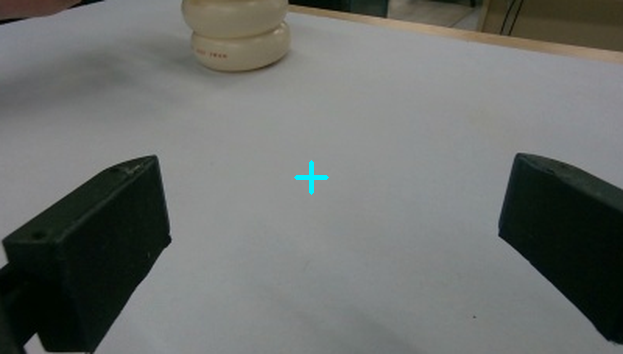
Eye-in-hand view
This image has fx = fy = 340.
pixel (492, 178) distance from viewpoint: 20.0 centimetres
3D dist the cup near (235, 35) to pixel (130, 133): 12.8 centimetres
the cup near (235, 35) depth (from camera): 30.6 centimetres
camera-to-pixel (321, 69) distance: 33.2 centimetres
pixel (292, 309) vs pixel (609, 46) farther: Pixel (609, 46)
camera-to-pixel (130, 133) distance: 25.7 centimetres
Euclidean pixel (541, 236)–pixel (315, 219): 11.7 centimetres
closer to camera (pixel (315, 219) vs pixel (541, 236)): Pixel (541, 236)
